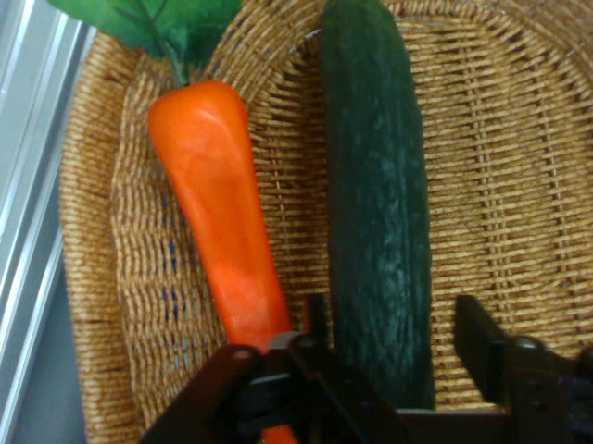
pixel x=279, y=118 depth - 27.1cm
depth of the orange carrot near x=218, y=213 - 22.1cm
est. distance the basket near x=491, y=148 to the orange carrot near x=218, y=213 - 12.6cm
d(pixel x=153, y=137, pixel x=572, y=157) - 17.8cm
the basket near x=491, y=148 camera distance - 25.3cm
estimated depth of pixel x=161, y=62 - 23.9cm
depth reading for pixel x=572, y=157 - 24.7cm
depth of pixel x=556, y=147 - 24.8cm
